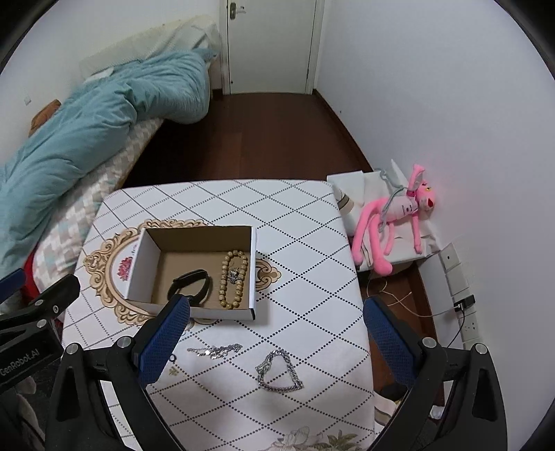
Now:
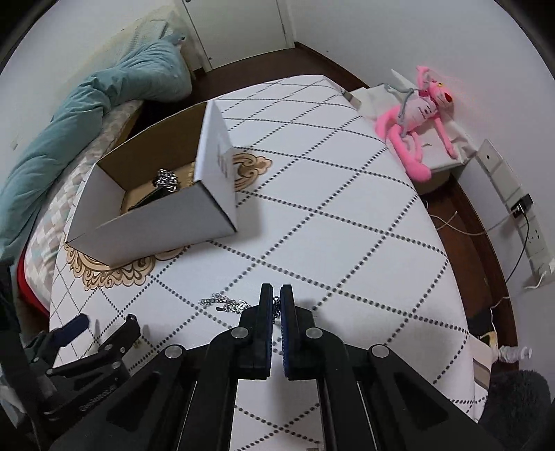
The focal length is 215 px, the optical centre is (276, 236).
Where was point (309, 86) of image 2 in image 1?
[318, 200]
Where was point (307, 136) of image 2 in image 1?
[307, 258]
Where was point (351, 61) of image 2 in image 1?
[359, 132]
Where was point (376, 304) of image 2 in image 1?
[322, 371]
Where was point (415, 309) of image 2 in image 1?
[342, 377]
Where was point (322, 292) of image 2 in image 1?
[296, 361]
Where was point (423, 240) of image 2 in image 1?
[356, 343]
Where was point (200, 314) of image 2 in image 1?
[226, 362]
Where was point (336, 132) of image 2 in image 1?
[326, 259]
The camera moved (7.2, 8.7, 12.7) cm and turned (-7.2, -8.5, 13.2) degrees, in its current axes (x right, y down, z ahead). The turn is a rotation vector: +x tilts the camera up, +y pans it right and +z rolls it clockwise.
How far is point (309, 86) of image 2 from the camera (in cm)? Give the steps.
Same point in image 1: (318, 200)
Lens distortion: too large to triangulate
Depth by eye: about 28.0 cm
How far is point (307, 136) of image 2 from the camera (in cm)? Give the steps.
Same point in image 1: (307, 258)
Lens distortion: too large to triangulate
Depth by eye: about 22.4 cm
